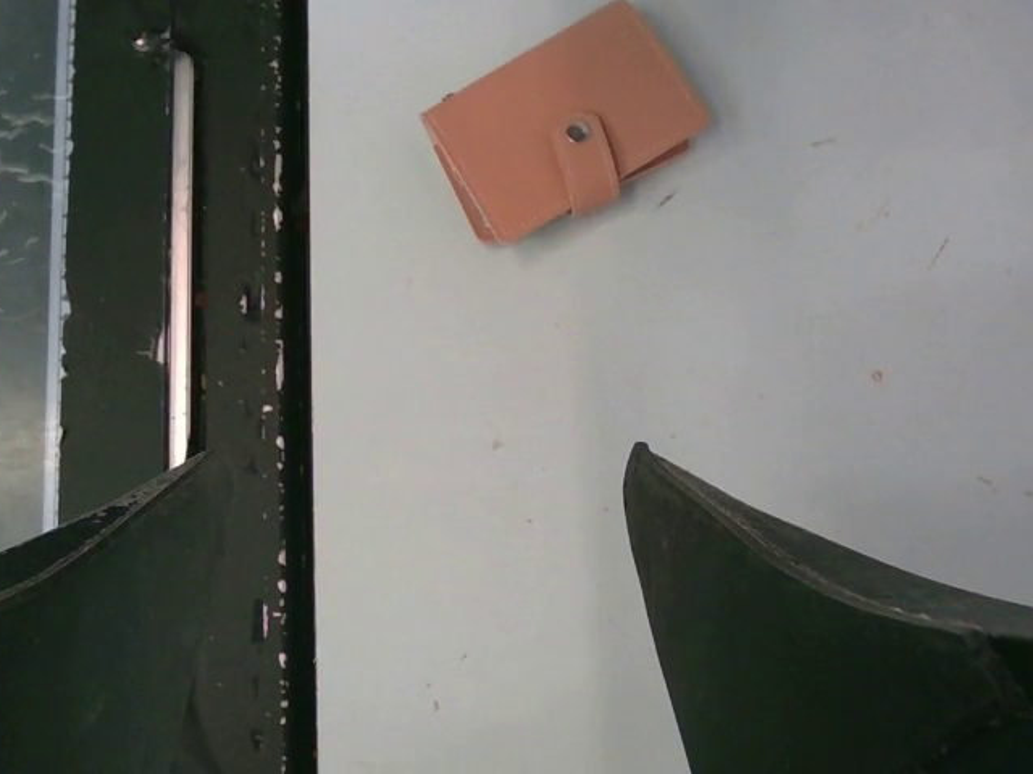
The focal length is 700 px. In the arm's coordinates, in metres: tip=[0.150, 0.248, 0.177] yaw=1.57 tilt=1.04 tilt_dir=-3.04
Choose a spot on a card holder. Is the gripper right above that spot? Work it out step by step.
Card holder: at (586, 112)
Going straight down, the gripper lands at: (494, 475)
Gap right in the image ≈ 0.045 m
Gap up in the image ≈ 0.158 m
Image right, in the arm's axes = (cos(yaw), sin(yaw)) = (cos(1.57), sin(1.57)) = (0.001, 1.000)
Image up, in the arm's axes = (-sin(yaw), cos(yaw)) = (-1.000, 0.001)
Move = gap right × image right + gap up × image up = 0.045 × (0.001, 1.000) + 0.158 × (-1.000, 0.001) = (-0.158, 0.045) m
New position = tip + move = (0.150, 0.248) + (-0.158, 0.045) = (-0.008, 0.293) m
Distance to move = √((-0.158)² + 0.045²) = 0.164 m
Lined up (within 0.02 m)? 0.164 ≥ 0.02, so no
